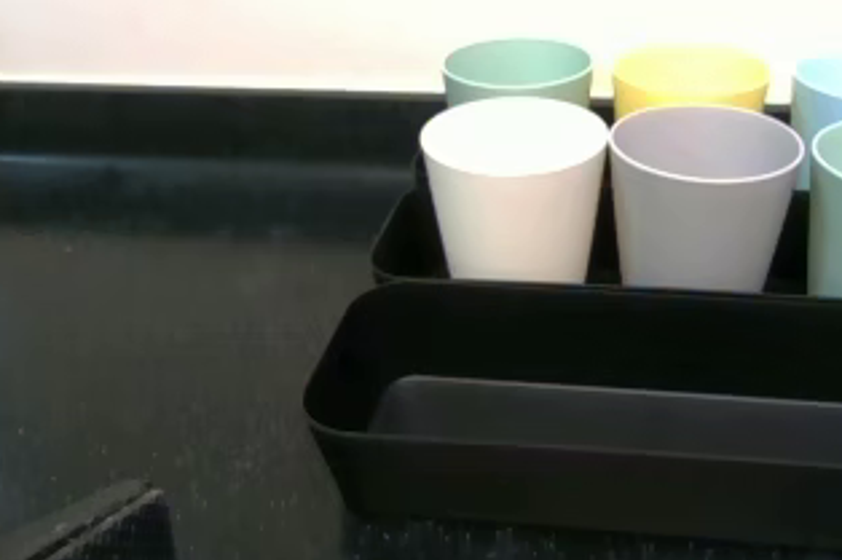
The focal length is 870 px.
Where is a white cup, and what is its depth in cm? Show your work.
Position in the image: (516, 148)
Edge pixels: (430, 185), (599, 192)
Size in the image = √((599 - 430)² + (192 - 185)²) = 169 px
Real size ≈ 7.4 cm
Depth = focal length · real size / size in the image = 870 · 7.4 / 169 = 38.1 cm
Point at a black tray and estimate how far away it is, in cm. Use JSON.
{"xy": [706, 416], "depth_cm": 35.1}
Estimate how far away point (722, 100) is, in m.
0.45
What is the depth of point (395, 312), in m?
0.35
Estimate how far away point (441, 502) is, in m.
0.30
